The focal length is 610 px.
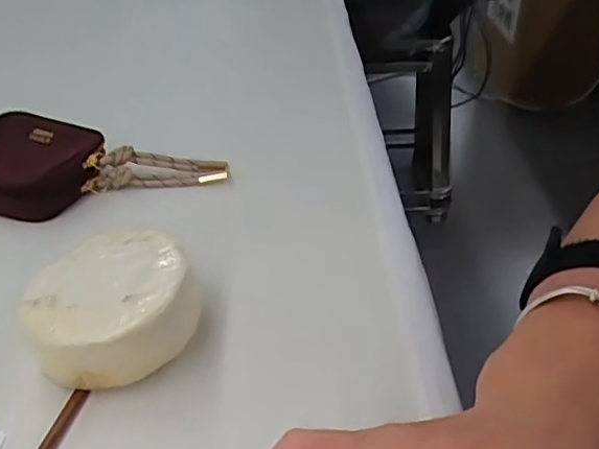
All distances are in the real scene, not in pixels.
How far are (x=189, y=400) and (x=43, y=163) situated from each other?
0.23m

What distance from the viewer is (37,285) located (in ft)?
1.13

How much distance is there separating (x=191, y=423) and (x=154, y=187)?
20.6cm

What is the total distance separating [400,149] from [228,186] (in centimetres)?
161.4

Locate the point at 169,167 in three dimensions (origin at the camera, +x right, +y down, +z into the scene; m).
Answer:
(-0.104, -0.046, 0.485)

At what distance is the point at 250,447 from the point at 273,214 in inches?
7.56

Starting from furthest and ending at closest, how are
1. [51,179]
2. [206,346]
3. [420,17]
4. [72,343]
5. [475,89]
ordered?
[475,89] > [420,17] > [51,179] > [206,346] > [72,343]

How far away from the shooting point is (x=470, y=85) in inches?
89.58

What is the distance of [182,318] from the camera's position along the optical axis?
13.11 inches

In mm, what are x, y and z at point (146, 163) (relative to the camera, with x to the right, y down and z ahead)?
(-123, -49, 486)

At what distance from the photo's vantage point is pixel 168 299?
0.32 metres

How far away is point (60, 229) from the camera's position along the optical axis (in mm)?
460

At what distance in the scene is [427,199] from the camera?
1.68 m

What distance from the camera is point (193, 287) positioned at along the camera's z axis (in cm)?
35.5

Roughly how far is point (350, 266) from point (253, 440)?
153 millimetres

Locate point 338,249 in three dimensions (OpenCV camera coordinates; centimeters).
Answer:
(2.9, 1.9, 46.8)

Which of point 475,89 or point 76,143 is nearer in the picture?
point 76,143

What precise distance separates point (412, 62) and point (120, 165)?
1.17 m

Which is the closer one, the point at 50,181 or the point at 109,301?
the point at 109,301

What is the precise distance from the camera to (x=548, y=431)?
0.19 metres

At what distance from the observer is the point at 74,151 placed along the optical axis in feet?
1.57

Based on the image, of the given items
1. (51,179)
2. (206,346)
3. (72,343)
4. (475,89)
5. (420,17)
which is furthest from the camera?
(475,89)

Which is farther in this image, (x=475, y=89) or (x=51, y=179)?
(x=475, y=89)
